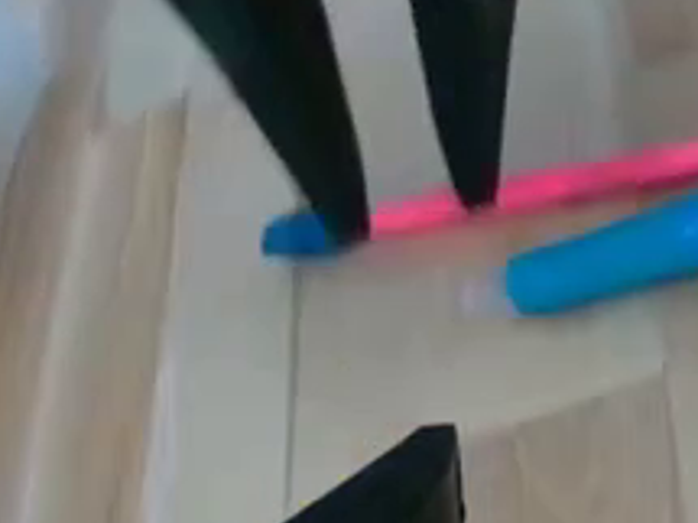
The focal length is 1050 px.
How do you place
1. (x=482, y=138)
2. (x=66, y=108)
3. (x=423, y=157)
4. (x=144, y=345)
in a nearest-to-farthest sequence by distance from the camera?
(x=482, y=138), (x=423, y=157), (x=144, y=345), (x=66, y=108)

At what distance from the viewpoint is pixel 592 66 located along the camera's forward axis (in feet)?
0.777

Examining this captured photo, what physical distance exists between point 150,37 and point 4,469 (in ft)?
0.488

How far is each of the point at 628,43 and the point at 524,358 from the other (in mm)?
79

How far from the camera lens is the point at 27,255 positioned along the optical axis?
349 mm

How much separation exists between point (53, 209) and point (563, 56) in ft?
0.590

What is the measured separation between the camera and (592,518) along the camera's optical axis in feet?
0.601

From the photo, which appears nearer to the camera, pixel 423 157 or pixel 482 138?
pixel 482 138

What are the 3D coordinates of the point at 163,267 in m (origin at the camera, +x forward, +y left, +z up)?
(0.301, 0.048, -0.002)

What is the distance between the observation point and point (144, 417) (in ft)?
0.904

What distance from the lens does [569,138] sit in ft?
0.756

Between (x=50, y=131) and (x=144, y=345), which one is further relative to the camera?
(x=50, y=131)

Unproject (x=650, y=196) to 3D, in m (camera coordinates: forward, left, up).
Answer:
(0.209, -0.062, 0.013)

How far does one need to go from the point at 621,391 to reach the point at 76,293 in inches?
7.18

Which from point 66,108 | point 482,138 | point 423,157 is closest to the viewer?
point 482,138

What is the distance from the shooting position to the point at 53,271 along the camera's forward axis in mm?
336

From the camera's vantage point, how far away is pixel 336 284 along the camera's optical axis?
0.837ft

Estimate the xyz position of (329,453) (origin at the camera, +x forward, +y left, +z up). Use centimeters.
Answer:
(23.1, 0.3, -4.1)

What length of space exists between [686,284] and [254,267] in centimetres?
12.0

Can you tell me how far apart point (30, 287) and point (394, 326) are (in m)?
0.145

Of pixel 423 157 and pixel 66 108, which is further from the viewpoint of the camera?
pixel 66 108

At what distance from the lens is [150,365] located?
0.935 feet

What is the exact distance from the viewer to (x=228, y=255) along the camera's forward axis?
28.7cm
